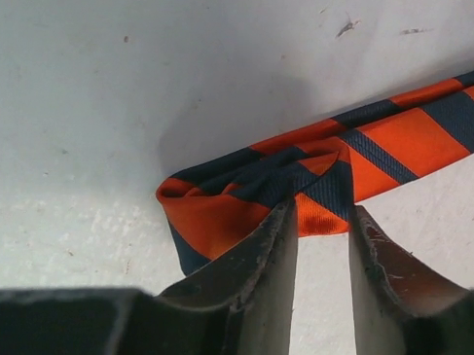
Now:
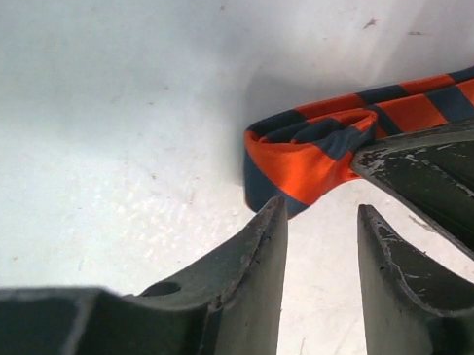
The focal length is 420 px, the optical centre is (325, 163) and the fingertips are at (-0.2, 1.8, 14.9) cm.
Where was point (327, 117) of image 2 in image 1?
[287, 153]
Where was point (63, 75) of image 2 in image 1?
out of view
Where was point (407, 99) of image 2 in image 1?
[398, 117]
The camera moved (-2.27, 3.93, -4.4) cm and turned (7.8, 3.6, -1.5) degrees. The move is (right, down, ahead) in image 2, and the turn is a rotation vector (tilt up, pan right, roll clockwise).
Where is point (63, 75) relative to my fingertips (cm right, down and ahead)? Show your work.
Match in image 1: out of view, so can't triangulate
Depth by eye ≈ 13.9 cm
Right of the camera ≈ -8.8 cm
Down from the camera ≈ -3.0 cm
Offset = (right, down, depth) - fingertips = (-8.8, -3.0, 13.9) - (-0.2, 1.8, 14.9) = (-8.6, -4.8, -1.0) cm
Between the fingers? no
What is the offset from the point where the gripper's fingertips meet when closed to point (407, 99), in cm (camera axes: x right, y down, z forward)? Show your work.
Match in image 1: (398, 117)
Lens distortion: small
Without the rotation = (398, 117) rotated by (-7.8, -3.6, 1.5) degrees = (371, 176)
Parallax in y = 176 - 99 = 77 px
Pixels from centre = 176 - 163 = 13 px
Depth = (focal length · move down - pixels from centre · move ahead) / parallax = (420 · 3.93 - 13 · (-4.4)) / 77 = (1650.6 - (-57.2)) / 77 = 1707.8 / 77 = 22.2 cm
Right of the camera = (x - centre x) · depth / focal length = (407 - 325) · 22.2 / 420 = 4.3 cm
Down from the camera = (y - centre y) · depth / focal length = (99 - 163) · 22.2 / 420 = -3.4 cm
Offset = (right, down, depth) - fingertips = (4.3, -3.4, 22.2) - (-0.2, 1.8, 14.9) = (4.5, -5.2, 7.3) cm
Between the fingers? no
